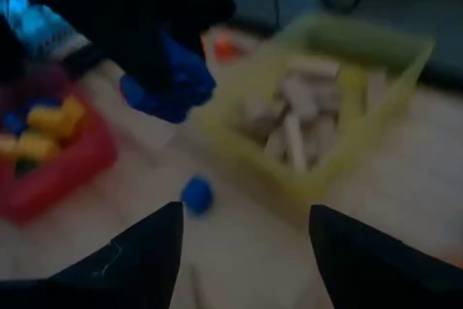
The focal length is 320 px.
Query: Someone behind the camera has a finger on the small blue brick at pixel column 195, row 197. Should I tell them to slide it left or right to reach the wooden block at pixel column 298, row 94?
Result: right
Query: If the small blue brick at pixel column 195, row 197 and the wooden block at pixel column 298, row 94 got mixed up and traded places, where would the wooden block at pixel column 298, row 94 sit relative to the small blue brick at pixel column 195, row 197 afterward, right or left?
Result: left
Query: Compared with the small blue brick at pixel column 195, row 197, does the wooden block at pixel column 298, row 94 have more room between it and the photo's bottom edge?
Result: yes
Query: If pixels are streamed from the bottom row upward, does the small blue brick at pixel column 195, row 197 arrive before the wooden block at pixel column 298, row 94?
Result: yes
